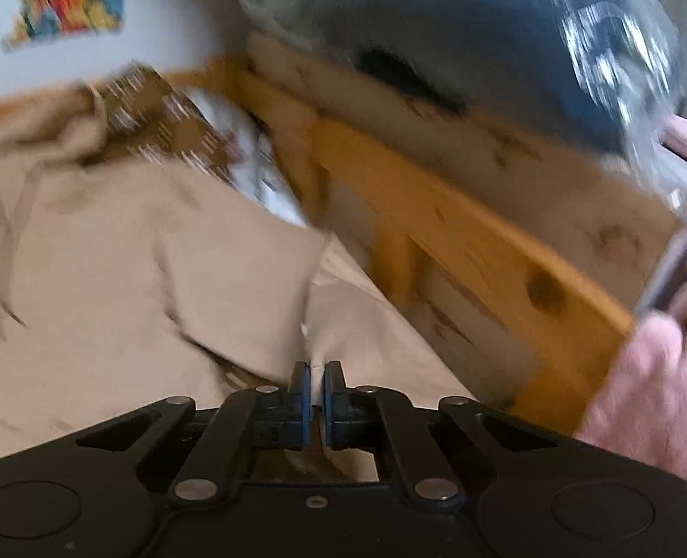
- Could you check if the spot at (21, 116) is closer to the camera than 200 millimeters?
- No.
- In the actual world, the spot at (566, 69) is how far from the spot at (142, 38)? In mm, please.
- About 715 millimeters.
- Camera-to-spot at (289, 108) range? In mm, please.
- About 462 millimeters.
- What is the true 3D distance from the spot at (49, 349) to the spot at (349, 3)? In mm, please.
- About 412 millimeters.
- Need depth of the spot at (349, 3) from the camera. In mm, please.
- About 245 millimeters.
